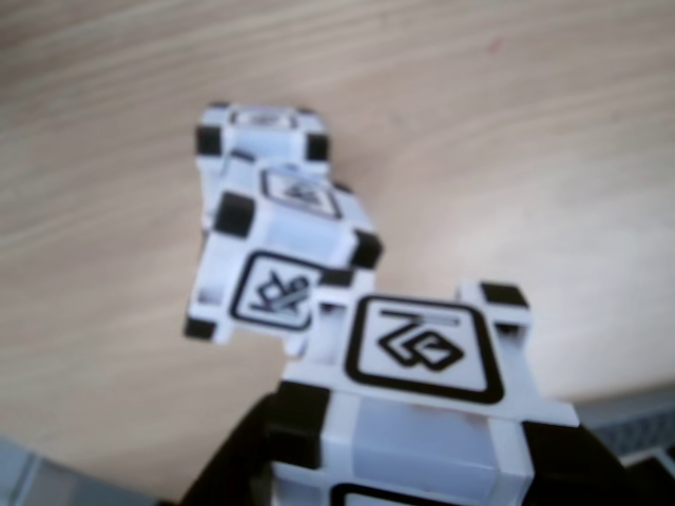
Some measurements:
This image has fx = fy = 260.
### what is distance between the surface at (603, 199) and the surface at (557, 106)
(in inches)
3.1 inches.

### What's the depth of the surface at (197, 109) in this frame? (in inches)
6.2 inches.

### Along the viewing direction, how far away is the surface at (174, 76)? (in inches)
5.9 inches.

